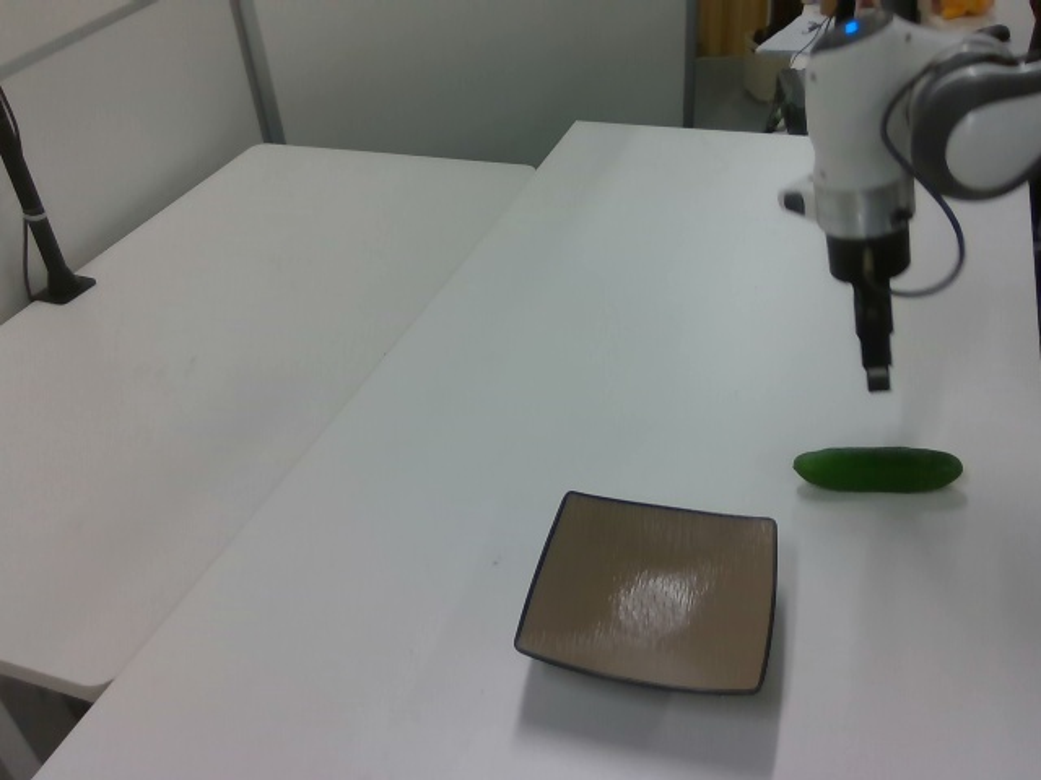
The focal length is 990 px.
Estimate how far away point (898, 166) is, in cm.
88.2
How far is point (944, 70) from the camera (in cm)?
80.9
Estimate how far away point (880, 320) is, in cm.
92.9
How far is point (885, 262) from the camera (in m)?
0.930
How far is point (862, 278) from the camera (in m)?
0.943
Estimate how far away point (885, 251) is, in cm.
92.4
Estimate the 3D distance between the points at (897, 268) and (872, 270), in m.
0.024
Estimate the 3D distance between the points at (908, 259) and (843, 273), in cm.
6.1
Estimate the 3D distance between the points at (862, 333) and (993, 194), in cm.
18.8
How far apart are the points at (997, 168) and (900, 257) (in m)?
0.176
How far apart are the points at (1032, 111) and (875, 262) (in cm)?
21.2
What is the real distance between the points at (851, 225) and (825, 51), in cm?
15.8
